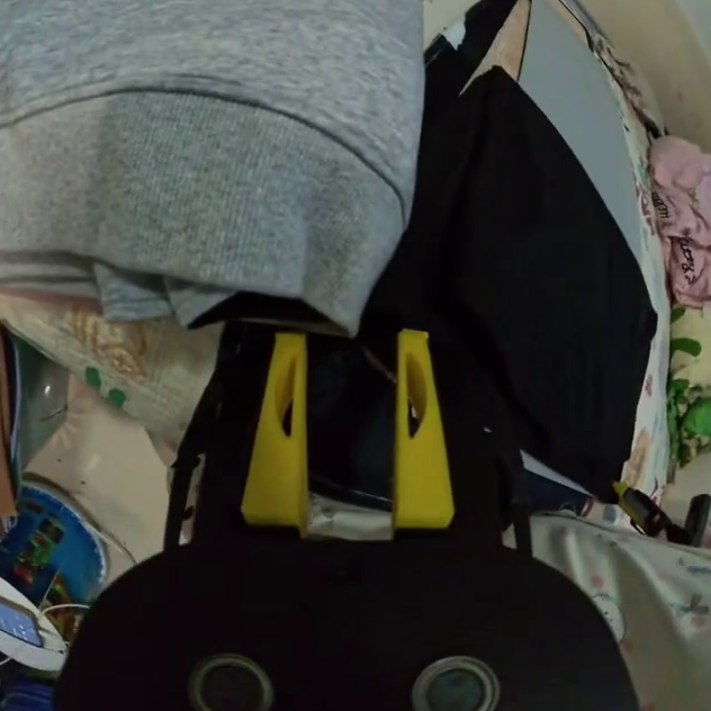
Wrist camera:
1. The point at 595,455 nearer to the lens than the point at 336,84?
nope
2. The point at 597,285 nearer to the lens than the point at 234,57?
nope
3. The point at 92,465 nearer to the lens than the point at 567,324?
nope
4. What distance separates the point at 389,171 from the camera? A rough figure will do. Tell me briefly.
The depth of the point at 389,171 is 12 cm.
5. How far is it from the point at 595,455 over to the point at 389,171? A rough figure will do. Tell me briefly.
From the point at 595,455 to the point at 389,171 it is 49 cm.
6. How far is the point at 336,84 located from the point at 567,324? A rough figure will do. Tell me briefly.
The real-world distance between the point at 336,84 and the point at 567,324 is approximately 35 cm.
